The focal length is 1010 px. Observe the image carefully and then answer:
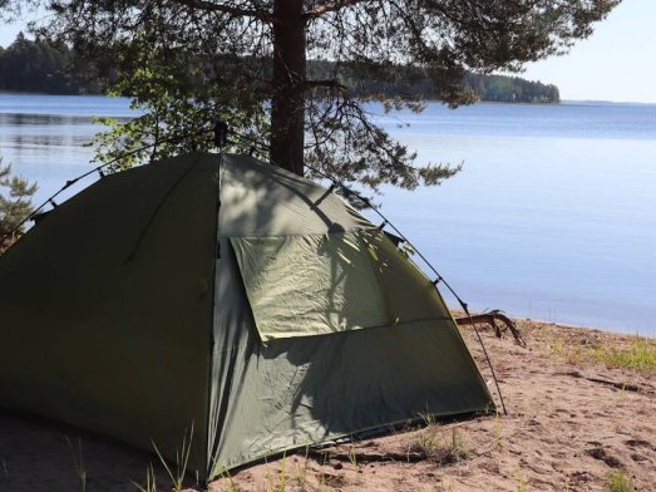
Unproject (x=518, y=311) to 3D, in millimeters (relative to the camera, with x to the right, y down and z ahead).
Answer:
(3563, 1228, 18698)

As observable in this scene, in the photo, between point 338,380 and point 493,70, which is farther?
point 493,70

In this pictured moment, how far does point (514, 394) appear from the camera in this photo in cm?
813

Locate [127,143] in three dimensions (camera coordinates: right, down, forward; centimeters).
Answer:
(-246, -128, 1279)

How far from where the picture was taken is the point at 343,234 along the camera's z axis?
7.13 meters

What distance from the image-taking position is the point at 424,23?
33.8ft

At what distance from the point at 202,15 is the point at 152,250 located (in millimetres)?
4104

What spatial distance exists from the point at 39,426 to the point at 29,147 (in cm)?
4509

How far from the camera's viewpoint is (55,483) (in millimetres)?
5873

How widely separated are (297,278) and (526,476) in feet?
6.32

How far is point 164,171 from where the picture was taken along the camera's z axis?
7.16 metres

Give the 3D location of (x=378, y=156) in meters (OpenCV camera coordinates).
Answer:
(0.53, -0.94, 10.52)

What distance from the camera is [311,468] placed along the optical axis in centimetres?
625

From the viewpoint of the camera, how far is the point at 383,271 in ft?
23.6

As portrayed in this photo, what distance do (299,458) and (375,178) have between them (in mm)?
4828

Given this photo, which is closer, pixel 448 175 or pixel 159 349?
pixel 159 349

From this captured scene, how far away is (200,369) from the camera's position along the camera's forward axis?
6.20 meters

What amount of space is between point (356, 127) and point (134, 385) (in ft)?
15.6

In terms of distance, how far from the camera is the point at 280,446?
642 cm

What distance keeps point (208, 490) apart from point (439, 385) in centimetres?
211

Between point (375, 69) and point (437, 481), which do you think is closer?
point (437, 481)
